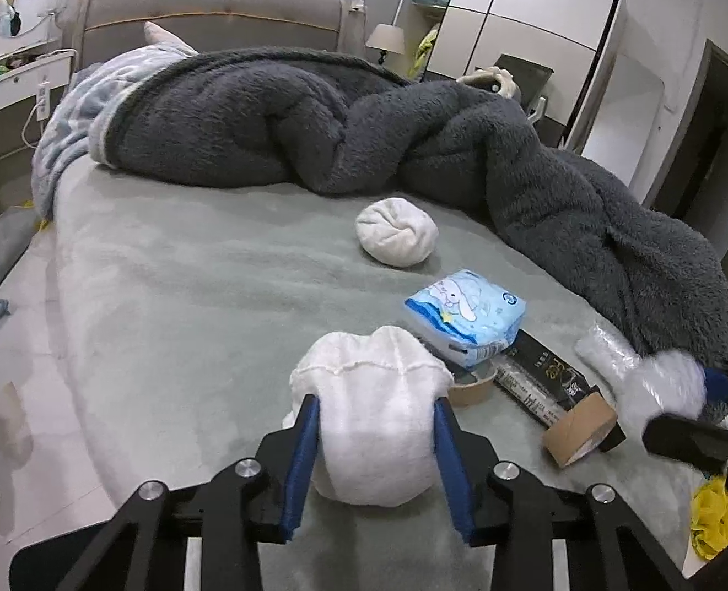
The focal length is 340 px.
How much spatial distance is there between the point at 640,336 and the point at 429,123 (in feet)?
1.108

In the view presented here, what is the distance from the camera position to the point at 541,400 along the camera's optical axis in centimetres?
18.1

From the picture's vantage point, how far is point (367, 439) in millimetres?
107

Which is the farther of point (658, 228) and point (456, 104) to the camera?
point (456, 104)

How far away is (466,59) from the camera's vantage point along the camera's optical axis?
72.88 inches

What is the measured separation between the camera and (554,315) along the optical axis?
0.291 m

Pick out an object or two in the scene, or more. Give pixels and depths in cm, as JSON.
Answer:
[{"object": "bed", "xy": [169, 306], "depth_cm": 20.2}]

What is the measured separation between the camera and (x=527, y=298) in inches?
11.82

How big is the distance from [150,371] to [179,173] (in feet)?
0.813

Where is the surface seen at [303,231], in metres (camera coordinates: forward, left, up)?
(0.300, 0.054, 0.058)

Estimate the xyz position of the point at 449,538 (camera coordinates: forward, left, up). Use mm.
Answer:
(122, -39, -111)

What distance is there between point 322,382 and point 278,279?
0.433 feet

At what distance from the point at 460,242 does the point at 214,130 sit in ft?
0.937

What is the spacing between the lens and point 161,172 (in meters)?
0.318

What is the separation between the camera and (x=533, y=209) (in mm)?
364

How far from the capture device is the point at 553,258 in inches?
13.85

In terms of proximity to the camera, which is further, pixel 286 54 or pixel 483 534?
pixel 286 54

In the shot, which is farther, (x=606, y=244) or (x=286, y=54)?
(x=286, y=54)
